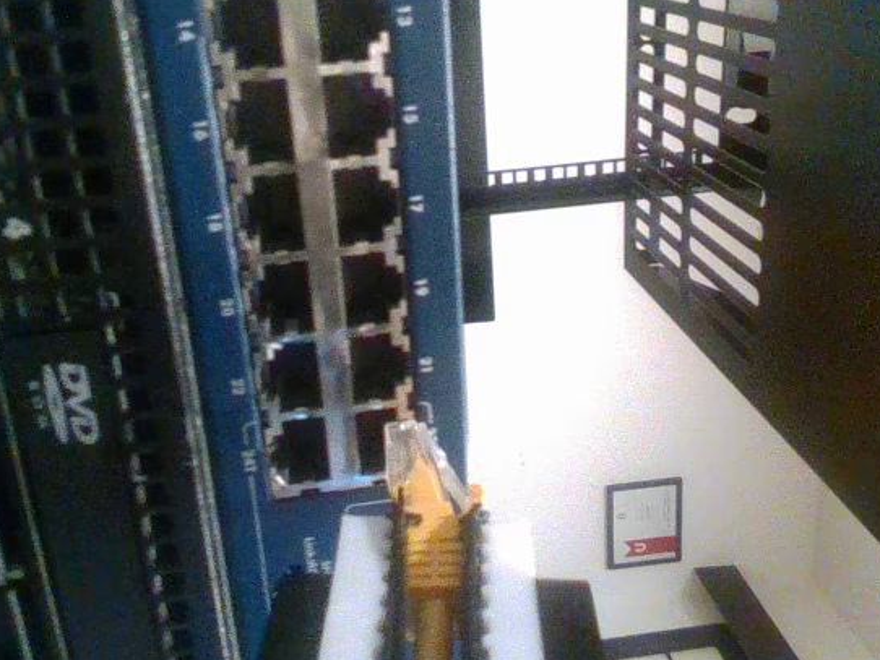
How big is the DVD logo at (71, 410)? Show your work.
Physical size ≈ 1.3 cm
Edges: (62, 363), (78, 441)
Size in pixels = sqrt((78 - 62)^2 + (441 - 363)^2) = 80 px
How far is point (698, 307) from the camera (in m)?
0.486
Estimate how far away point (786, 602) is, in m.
3.191
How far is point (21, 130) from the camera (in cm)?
13.2
